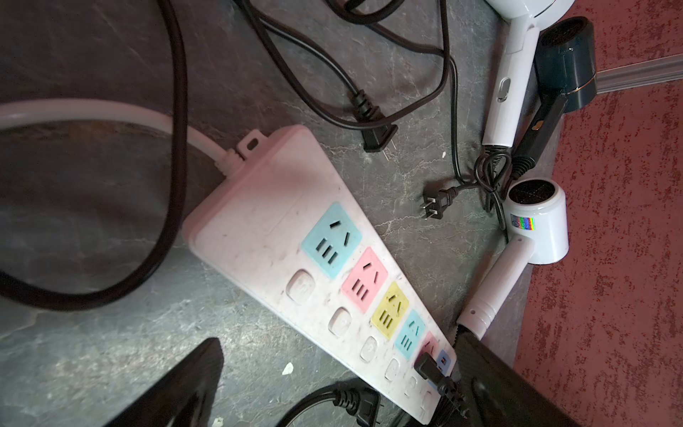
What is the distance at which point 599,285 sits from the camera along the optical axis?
0.51 meters

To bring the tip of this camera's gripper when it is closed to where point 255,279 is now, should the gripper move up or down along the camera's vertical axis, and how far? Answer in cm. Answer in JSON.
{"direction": "up", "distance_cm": 2.0}

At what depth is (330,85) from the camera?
0.540 feet

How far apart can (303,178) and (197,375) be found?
0.285 feet

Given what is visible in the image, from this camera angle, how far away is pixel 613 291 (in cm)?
49.0

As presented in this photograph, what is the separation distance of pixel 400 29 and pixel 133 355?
0.885 feet

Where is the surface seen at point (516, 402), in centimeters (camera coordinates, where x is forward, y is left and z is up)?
(6.4, -4.8, -4.8)

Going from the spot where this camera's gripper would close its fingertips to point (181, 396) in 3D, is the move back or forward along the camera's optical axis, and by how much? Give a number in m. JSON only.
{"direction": "back", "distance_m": 0.024}

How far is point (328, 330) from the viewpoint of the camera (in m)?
0.15

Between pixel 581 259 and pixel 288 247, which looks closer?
pixel 288 247

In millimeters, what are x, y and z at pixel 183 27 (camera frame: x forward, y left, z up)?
(113, 73, 81)

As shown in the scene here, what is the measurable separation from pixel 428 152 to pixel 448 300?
185mm

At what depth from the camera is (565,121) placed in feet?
1.92

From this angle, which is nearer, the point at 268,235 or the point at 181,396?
the point at 181,396

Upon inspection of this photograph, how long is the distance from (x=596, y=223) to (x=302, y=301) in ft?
2.29

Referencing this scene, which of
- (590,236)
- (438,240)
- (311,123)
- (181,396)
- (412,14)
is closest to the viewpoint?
(181,396)

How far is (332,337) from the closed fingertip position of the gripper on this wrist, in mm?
63

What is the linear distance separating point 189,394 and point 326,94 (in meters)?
0.16

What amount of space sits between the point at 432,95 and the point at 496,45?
18.6cm

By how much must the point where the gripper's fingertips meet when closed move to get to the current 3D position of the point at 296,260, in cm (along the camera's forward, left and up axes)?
(3.5, 2.3, 2.6)

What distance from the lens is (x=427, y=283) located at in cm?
27.4

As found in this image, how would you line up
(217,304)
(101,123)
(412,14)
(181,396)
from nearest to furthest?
(181,396), (101,123), (217,304), (412,14)

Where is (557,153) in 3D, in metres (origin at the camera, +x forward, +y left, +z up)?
(0.590, -0.538, 0.134)

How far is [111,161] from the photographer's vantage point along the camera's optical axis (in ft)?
0.34

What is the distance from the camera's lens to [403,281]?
0.19 meters

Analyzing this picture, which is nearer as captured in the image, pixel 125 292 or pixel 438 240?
pixel 125 292

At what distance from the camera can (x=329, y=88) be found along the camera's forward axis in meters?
0.16
